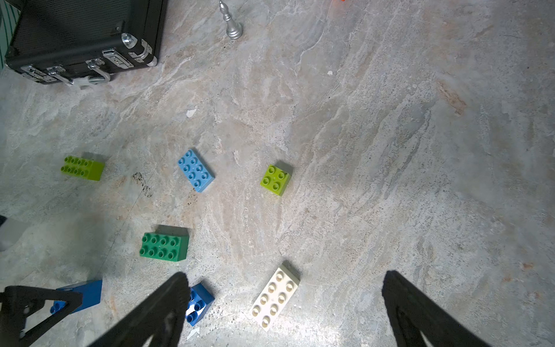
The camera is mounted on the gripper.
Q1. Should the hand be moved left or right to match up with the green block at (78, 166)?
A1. Left

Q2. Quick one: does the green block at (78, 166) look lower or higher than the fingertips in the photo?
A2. Higher

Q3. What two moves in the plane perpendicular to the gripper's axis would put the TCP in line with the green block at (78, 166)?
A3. Left 0.367 meters, down 0.061 meters

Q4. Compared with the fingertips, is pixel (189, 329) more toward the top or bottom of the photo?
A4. Bottom

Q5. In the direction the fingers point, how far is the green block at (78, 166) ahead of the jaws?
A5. 0.247 meters

